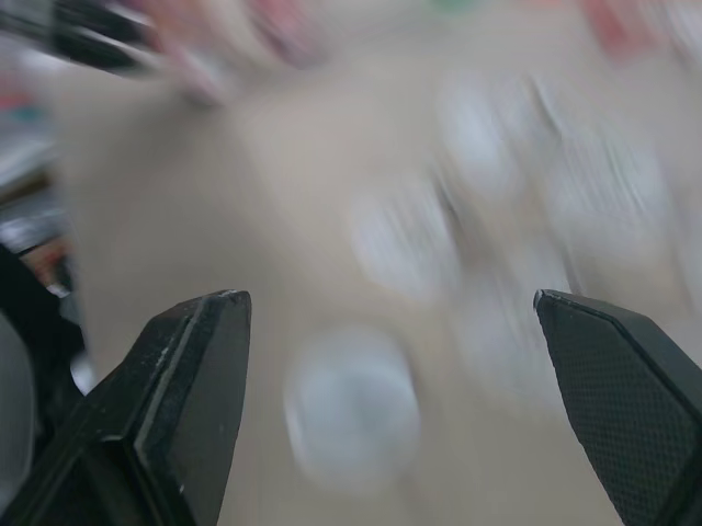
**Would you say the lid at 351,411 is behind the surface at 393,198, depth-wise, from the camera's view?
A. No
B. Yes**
A

